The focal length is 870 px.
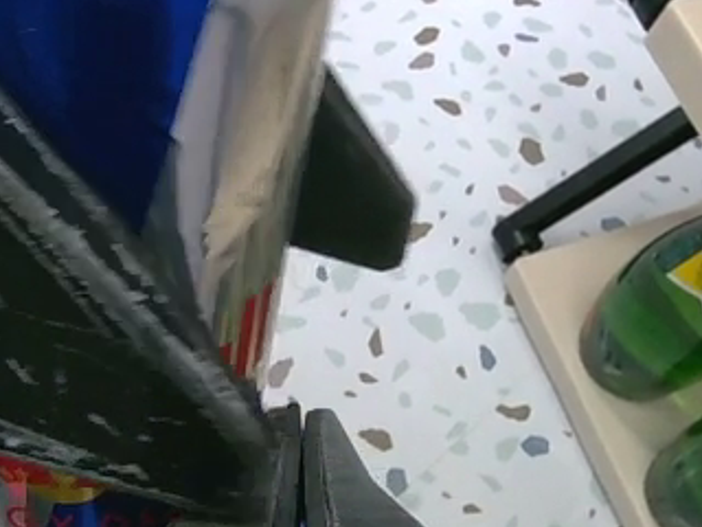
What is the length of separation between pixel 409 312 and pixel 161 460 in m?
0.430

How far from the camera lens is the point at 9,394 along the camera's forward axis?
3.36 inches

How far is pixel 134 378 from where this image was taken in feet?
0.267

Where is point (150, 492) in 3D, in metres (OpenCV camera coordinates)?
(-0.021, 0.024, 0.089)

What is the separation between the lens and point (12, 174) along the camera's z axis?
7.4 centimetres

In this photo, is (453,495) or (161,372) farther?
(453,495)

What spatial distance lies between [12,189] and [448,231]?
0.476 m

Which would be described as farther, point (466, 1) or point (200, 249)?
point (466, 1)

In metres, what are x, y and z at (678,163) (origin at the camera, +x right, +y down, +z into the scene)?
(0.215, -0.065, 0.583)

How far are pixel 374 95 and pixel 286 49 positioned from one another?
1.662ft

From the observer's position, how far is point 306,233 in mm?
137

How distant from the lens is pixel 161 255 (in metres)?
0.086

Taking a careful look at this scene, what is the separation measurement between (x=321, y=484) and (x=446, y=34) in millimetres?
549

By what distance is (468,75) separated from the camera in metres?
0.600

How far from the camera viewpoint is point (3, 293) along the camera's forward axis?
0.261 ft

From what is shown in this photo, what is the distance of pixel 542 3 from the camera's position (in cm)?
63.8

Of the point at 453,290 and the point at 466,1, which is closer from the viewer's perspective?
the point at 453,290

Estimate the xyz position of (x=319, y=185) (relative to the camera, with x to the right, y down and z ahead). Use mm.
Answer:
(-5, -12, 133)

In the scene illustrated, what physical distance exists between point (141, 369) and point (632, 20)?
62.6cm

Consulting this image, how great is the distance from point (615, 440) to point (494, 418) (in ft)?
0.216

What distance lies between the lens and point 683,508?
41.4 centimetres

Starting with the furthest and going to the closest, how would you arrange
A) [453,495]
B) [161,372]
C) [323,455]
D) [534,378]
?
[534,378] → [453,495] → [323,455] → [161,372]

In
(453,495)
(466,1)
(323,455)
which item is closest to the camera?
(323,455)
